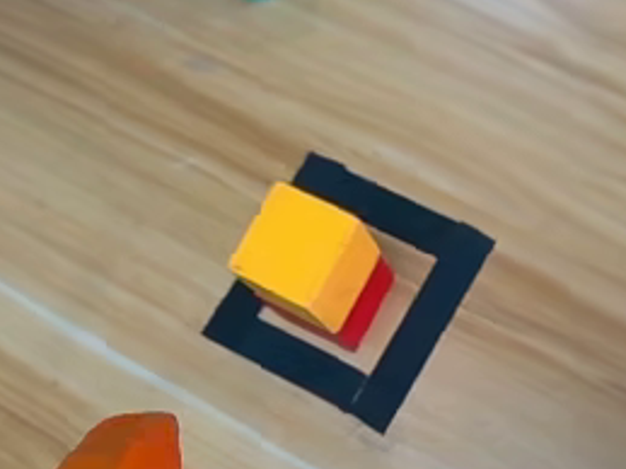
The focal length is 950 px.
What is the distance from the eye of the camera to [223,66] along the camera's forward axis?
501 mm

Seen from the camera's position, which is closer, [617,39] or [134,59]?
[617,39]

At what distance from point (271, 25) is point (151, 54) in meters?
0.065

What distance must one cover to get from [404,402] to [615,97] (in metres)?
0.171

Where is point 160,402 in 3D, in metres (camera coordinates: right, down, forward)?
(-0.071, 0.079, 0.449)

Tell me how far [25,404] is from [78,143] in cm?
13.5

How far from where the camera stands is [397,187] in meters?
0.454

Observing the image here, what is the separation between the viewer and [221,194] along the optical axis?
1.565 feet

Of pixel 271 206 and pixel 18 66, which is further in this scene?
pixel 18 66

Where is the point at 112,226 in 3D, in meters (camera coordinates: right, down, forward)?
(-0.098, -0.003, 0.487)

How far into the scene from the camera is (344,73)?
1.581 feet

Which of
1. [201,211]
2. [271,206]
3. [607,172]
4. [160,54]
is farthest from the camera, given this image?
[160,54]

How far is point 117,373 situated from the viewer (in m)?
0.459

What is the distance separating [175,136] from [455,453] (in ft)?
0.698

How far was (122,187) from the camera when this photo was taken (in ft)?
1.618

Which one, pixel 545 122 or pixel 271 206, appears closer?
pixel 271 206

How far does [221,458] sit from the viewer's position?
16.99 inches

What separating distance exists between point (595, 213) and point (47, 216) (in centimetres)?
27.0

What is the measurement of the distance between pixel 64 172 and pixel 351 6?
167 mm

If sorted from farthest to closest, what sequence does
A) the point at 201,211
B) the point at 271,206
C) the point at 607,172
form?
the point at 201,211 → the point at 607,172 → the point at 271,206

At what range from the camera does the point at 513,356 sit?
41.1 cm

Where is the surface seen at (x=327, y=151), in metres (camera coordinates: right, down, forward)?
(0.008, -0.039, 0.470)

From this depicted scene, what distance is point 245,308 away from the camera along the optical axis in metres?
0.454
